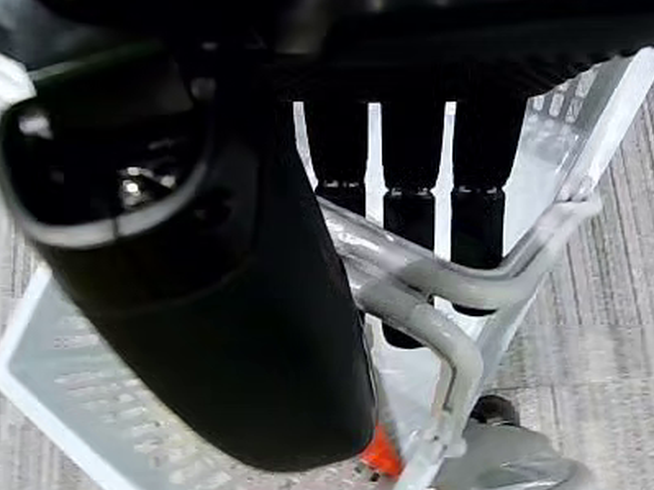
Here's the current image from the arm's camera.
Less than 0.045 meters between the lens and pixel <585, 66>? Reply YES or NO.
NO
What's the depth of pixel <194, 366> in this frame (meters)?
Approximately 0.065 meters.
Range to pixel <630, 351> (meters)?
0.565 meters from the camera.
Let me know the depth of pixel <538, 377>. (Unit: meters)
0.583 meters, roughly.
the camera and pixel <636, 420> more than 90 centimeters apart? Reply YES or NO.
NO
